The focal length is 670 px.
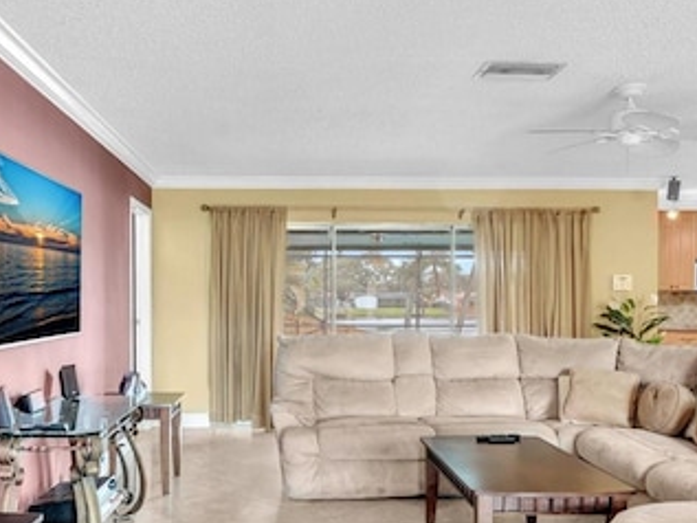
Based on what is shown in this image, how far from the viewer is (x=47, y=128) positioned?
3691 millimetres

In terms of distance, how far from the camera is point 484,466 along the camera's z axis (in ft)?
10.1

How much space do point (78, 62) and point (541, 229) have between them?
4.76 m

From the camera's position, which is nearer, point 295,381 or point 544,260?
point 295,381

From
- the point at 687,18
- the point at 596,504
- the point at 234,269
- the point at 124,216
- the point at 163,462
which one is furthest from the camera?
the point at 234,269

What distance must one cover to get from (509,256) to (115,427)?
186 inches

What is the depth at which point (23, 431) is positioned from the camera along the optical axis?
262cm

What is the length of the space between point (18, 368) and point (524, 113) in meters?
3.40

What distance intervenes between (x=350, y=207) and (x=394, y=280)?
0.93 metres

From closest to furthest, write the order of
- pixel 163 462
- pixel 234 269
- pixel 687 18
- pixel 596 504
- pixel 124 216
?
pixel 596 504
pixel 687 18
pixel 163 462
pixel 124 216
pixel 234 269

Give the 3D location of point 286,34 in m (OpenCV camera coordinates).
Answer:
(-0.29, -1.01, 3.14)

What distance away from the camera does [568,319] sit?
22.4 ft

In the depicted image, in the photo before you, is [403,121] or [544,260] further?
[544,260]

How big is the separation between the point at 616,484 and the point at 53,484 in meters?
3.10

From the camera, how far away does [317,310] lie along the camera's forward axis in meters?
6.86

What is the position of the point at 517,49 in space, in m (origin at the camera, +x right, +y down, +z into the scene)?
(0.79, -0.99, 3.42)

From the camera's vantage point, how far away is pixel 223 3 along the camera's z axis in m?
2.81

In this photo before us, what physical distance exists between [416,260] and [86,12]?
4.72 metres

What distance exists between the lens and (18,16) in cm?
286

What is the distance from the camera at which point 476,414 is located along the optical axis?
466 centimetres

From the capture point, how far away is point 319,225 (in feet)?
22.4

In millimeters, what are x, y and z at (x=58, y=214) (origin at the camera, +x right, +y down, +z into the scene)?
(-1536, -242, 3475)

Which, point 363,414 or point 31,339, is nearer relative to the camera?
point 31,339
